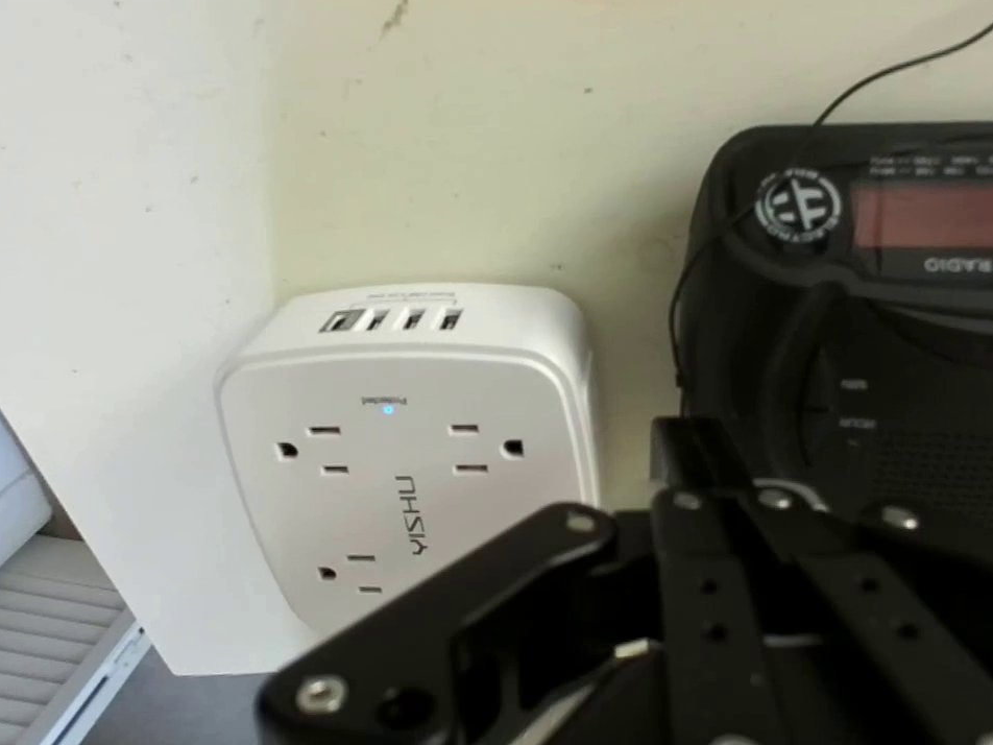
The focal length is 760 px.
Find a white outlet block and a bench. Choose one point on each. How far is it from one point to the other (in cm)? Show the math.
White outlet block: pixel (414, 432), depth ≈ 19.9 cm
Bench: pixel (466, 150), depth ≈ 20.1 cm
Difference across the image ≈ 7.5 cm
Depth difference = 20.1 - 19.9 = 0.2 cm
Total distance = √(difference across the image² + depth difference²) = √(7.5² + 0.2²) = 7.5 cm
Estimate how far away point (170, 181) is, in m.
0.216
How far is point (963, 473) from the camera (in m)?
0.176
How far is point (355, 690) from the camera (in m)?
0.087
